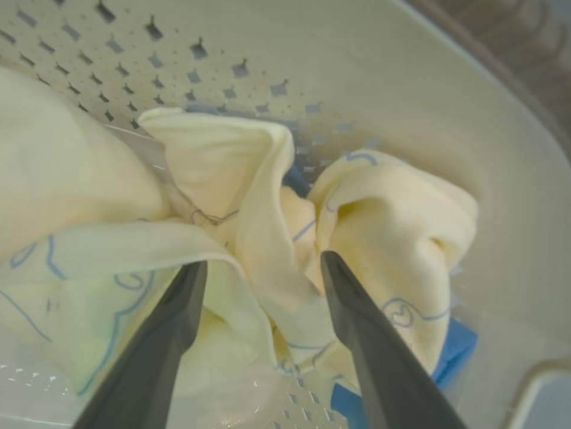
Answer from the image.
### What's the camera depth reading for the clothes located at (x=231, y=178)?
Seen from the camera, the clothes located at (x=231, y=178) lies at a depth of 120 millimeters.

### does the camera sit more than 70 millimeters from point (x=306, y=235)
Yes

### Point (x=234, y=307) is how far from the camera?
Seen from the camera, point (x=234, y=307) lies at a depth of 111 millimeters.

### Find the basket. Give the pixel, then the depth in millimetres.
(x=504, y=155), 78 millimeters

